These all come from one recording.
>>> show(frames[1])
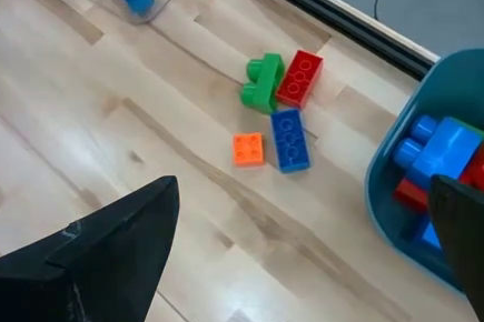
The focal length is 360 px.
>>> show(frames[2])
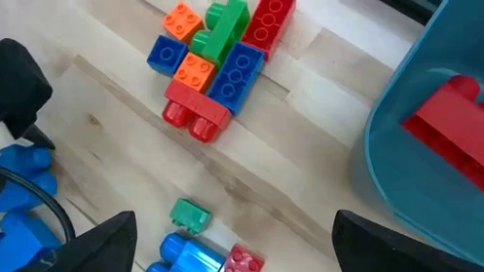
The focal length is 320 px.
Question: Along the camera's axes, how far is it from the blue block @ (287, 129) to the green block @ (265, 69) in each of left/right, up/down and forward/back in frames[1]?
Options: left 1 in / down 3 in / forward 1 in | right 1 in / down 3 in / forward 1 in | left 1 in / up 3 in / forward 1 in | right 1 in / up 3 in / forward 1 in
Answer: left 1 in / up 3 in / forward 1 in

